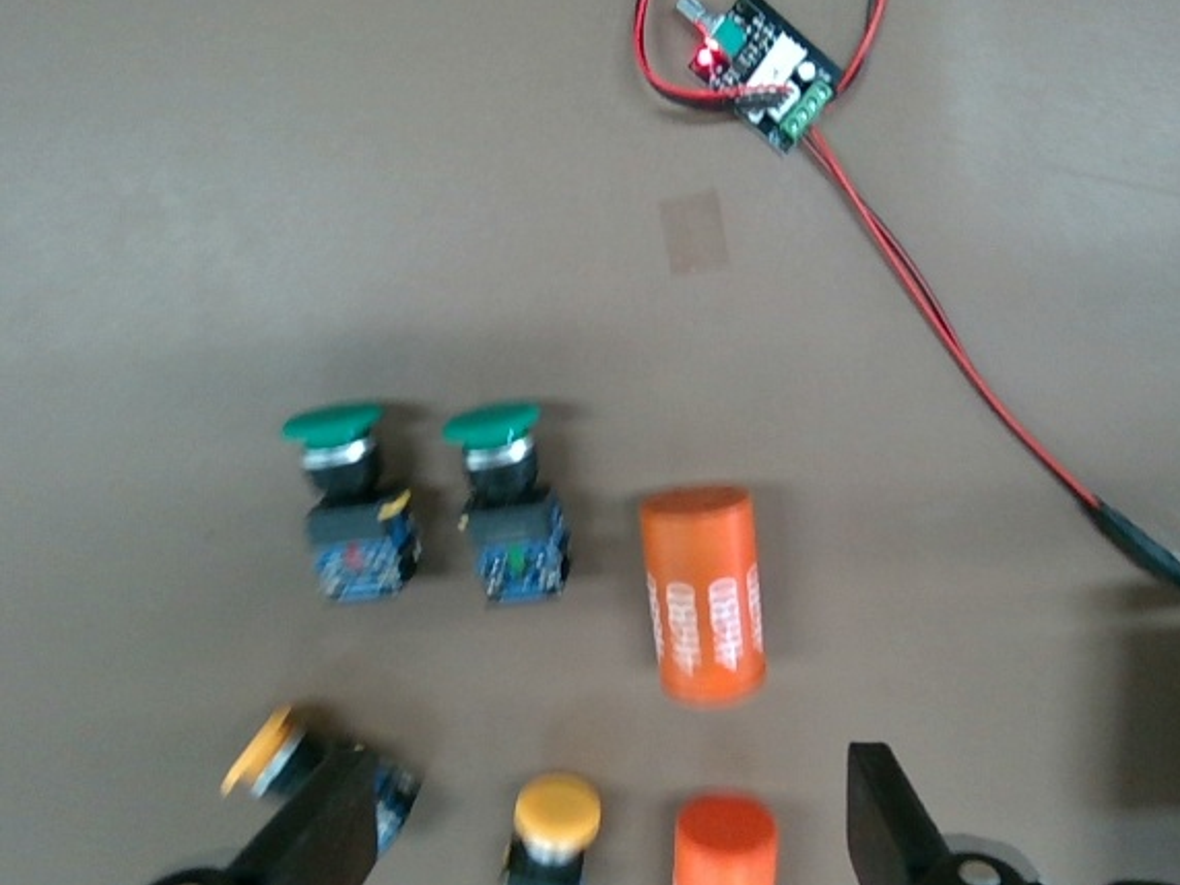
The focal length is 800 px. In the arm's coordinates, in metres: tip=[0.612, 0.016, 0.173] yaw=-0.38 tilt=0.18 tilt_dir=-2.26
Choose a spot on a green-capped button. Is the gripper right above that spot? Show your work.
Green-capped button: pixel (487, 428)
Going straight down, the gripper lands at: (660, 524)
Error right in the picture ≈ -0.066 m
Error up in the picture ≈ 0.037 m
Picture right, in the arm's axes = (cos(yaw), sin(yaw)) = (cos(-0.38), sin(-0.38)) = (0.929, -0.371)
Picture up, in the arm's axes = (-sin(yaw), cos(yaw)) = (0.371, 0.929)
Move = error right × picture right + error up × picture up = -0.066 × (0.929, -0.371) + 0.037 × (0.371, 0.929) = (-0.048, 0.059) m
Goal = tip + move = (0.612, 0.016) + (-0.048, 0.059) = (0.564, 0.075) m
Distance to move = √((-0.048)² + 0.059²) = 0.076 m
Lined up (within 0.02 m)? 0.076 ≥ 0.02, so no
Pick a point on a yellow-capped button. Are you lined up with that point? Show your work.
Yellow-capped button: pixel (558, 813)
Going straight down, the gripper lands at: (660, 524)
Error right in the picture ≈ -0.050 m
Error up in the picture ≈ -0.144 m
Picture right, in the arm's axes = (cos(yaw), sin(yaw)) = (cos(-0.38), sin(-0.38)) = (0.929, -0.371)
Picture up, in the arm's axes = (-sin(yaw), cos(yaw)) = (0.371, 0.929)
Move = error right × picture right + error up × picture up = -0.050 × (0.929, -0.371) + (-0.144) × (0.371, 0.929) = (-0.100, -0.115) m
Goal = tip + move = (0.612, 0.016) + (-0.100, -0.115) = (0.512, -0.099) m
Distance to move = √((-0.100)² + (-0.115)²) = 0.152 m
Lined up (within 0.02 m)? 0.152 ≥ 0.02, so no
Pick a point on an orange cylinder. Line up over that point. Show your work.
Orange cylinder: pixel (698, 531)
Going straight down, the gripper lands at: (660, 524)
Error right in the picture ≈ 0.015 m
Error up in the picture ≈ -0.002 m
Picture right, in the arm's axes = (cos(yaw), sin(yaw)) = (cos(-0.38), sin(-0.38)) = (0.929, -0.371)
Picture up, in the arm's axes = (-sin(yaw), cos(yaw)) = (0.371, 0.929)
Move = error right × picture right + error up × picture up = 0.015 × (0.929, -0.371) + (-0.002) × (0.371, 0.929) = (0.013, -0.007) m
Goal = tip + move = (0.612, 0.016) + (0.013, -0.007) = (0.625, 0.009) m
Distance to move = √(0.013² + (-0.007)²) = 0.015 m
Lined up before the move (within 0.02 m)? 0.015 < 0.02, so yes
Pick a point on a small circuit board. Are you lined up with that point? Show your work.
Small circuit board: pixel (754, 50)
Going straight down, the gripper lands at: (660, 524)
Error right in the picture ≈ 0.036 m
Error up in the picture ≈ 0.173 m
Picture right, in the arm's axes = (cos(yaw), sin(yaw)) = (cos(-0.38), sin(-0.38)) = (0.929, -0.371)
Picture up, in the arm's axes = (-sin(yaw), cos(yaw)) = (0.371, 0.929)
Move = error right × picture right + error up × picture up = 0.036 × (0.929, -0.371) + 0.173 × (0.371, 0.929) = (0.098, 0.147) m
Goal = tip + move = (0.612, 0.016) + (0.098, 0.147) = (0.710, 0.163) m
Distance to move = √(0.098² + 0.147²) = 0.177 m
Lined up (within 0.02 m)? 0.177 ≥ 0.02, so no
